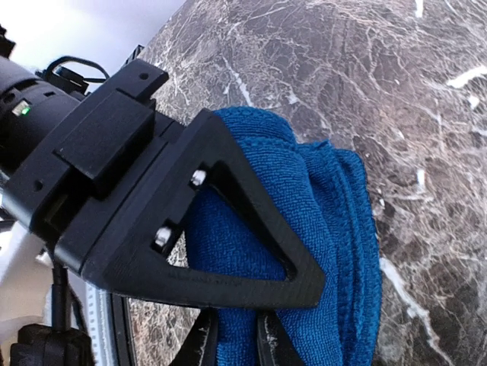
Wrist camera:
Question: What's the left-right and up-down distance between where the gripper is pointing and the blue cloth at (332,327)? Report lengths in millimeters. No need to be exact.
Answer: 37 millimetres right, 0 millimetres down

